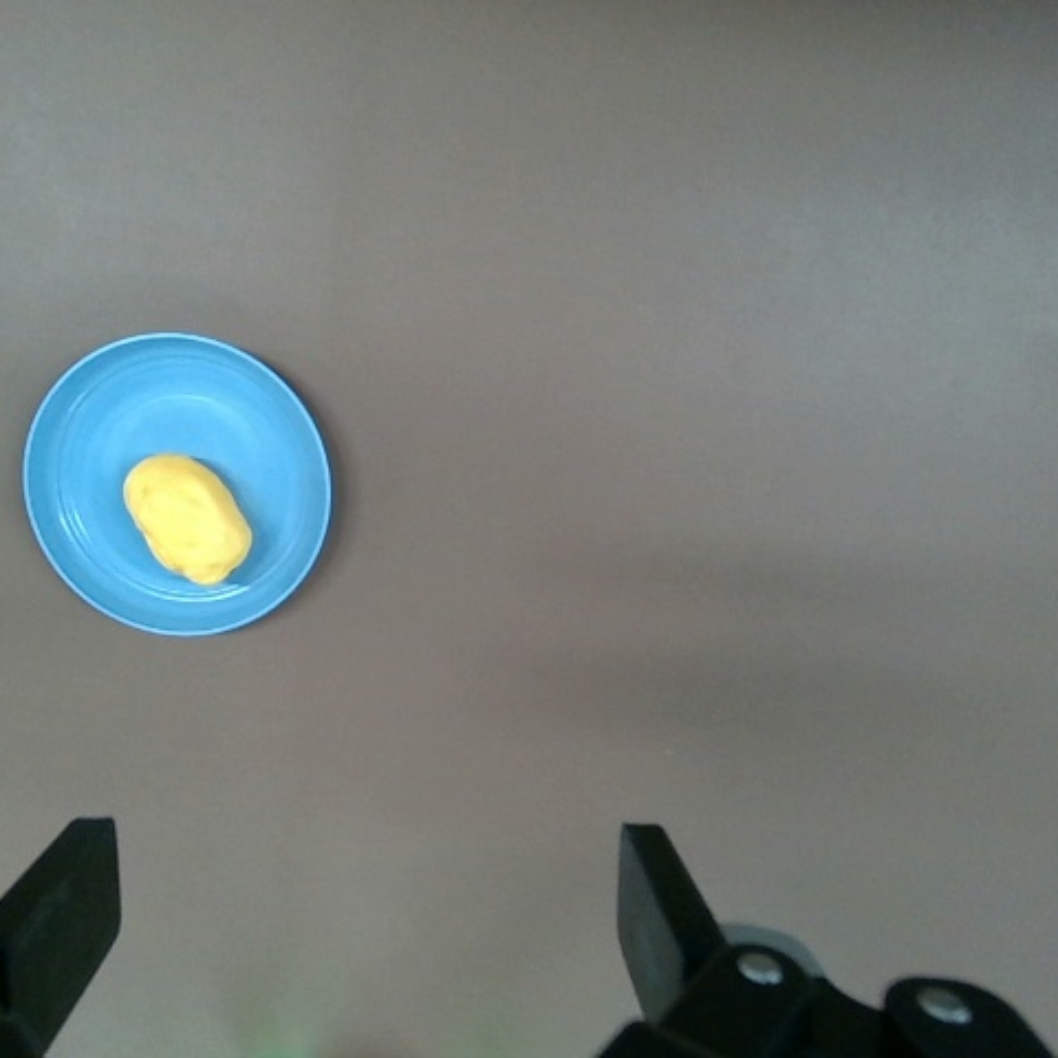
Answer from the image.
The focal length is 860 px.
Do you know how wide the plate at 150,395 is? 19.8cm
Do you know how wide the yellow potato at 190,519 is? 6.0cm
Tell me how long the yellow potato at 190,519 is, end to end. 9.0cm
